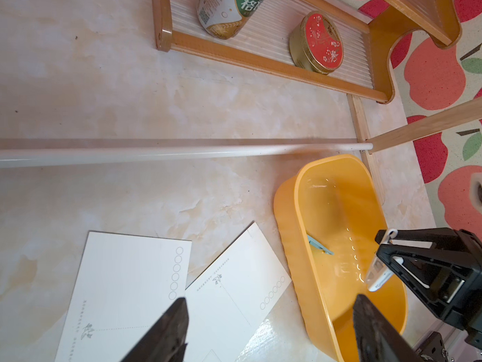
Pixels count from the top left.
the white clothespin located at (379,277) lateral offset from the jaws (mm):
119 to the right
gripper approach offset of the white clothespin located at (379,277) (mm):
112
